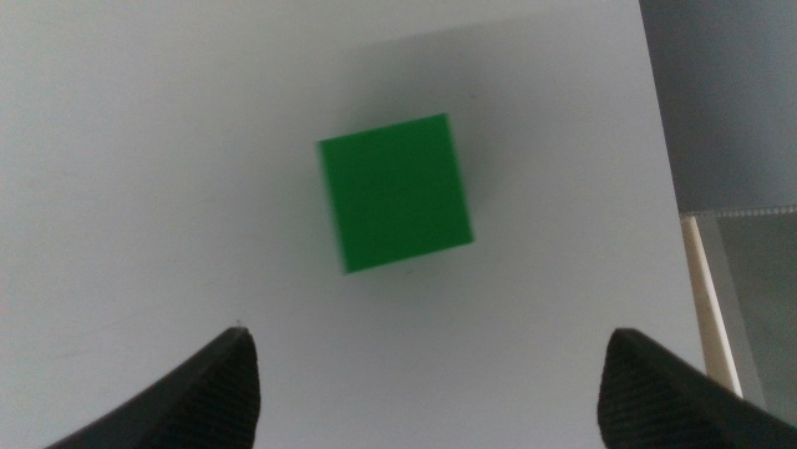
wrist-cam TCP alignment to the green cube @ x=396, y=191 ... Left: 0.8 cm and up: 1.1 cm
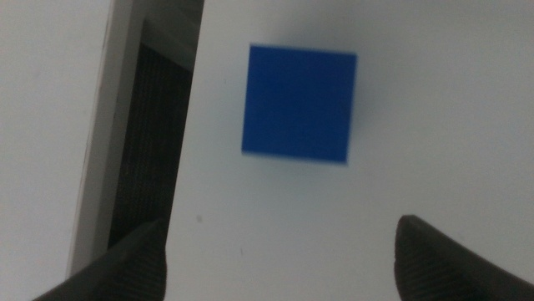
wrist-cam TCP alignment to the blue cube @ x=299, y=102 ... Right: 1.2 cm and up: 2.8 cm
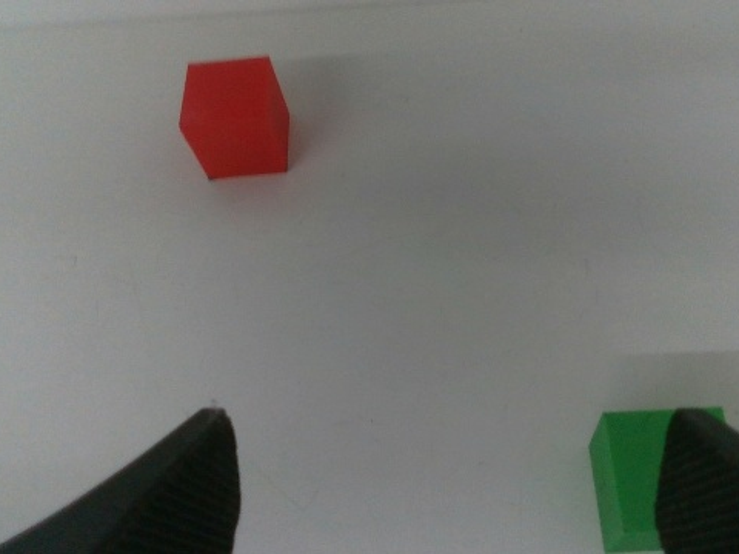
wrist-cam TCP alignment to the red cube @ x=234, y=117 ... Left: 11.0 cm and up: 1.7 cm
